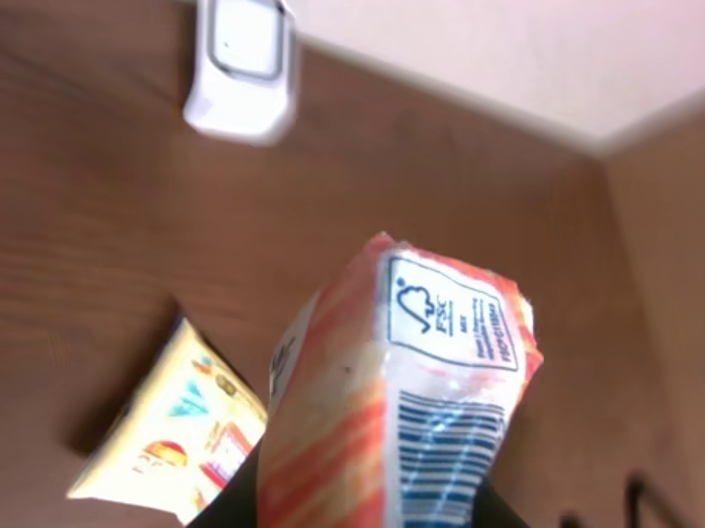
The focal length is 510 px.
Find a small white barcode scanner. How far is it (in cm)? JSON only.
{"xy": [240, 107], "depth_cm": 45.6}
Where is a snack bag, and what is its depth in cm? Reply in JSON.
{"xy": [409, 358], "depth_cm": 7.1}
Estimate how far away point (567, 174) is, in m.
0.872
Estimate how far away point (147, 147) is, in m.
0.444
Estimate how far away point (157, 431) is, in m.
0.334
